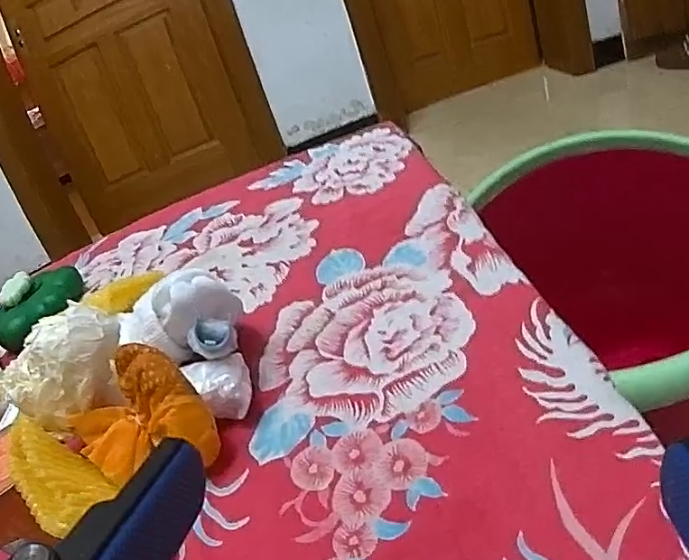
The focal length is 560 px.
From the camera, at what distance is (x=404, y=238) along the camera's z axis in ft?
1.129

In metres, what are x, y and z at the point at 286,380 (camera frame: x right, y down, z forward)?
(-0.029, 0.049, 0.271)

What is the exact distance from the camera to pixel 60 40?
71.14 inches

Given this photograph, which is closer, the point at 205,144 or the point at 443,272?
the point at 443,272

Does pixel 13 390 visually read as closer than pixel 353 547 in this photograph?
No

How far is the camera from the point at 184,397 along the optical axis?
0.221m

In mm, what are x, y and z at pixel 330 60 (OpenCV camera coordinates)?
(-68, -764, 1836)

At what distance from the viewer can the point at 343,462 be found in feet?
0.715

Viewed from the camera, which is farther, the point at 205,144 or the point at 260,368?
the point at 205,144

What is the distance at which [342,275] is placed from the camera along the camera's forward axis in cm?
33.2

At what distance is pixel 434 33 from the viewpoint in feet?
6.919

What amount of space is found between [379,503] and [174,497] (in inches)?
4.44

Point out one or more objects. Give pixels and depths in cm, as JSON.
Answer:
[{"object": "table", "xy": [393, 470], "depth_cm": 20.7}]

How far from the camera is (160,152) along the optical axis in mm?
2089

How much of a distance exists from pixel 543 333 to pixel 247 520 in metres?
0.151

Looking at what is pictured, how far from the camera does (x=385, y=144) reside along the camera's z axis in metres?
0.490

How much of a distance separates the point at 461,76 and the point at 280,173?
195.4cm

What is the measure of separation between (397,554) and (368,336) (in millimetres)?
122
